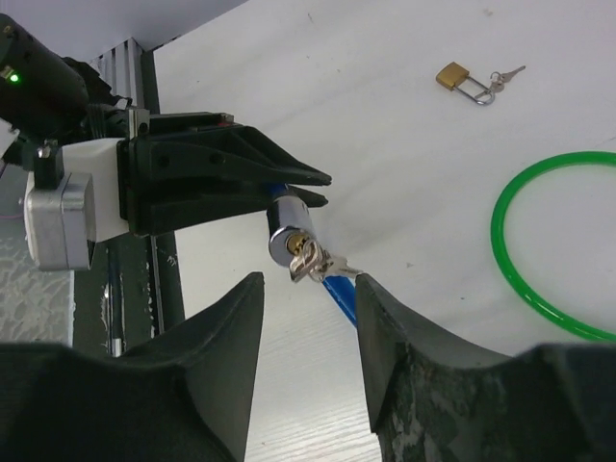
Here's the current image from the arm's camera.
Any idea how far the surface at (385, 260) is from the surface at (233, 75)?
A. 33.5 inches
B. 15.6 inches

B.

Is the camera closer to the surface at (591, 290) than to the surface at (3, 322)?
A. Yes
B. No

A.

From the camera's point of view, is the surface at (298, 16) more than 33 inches away?
A. No
B. Yes

A.

How much further from the lens than the surface at (542, 299) is the surface at (385, 260)?
A. 2.8 inches
B. 5.7 inches
C. 12.0 inches

A.

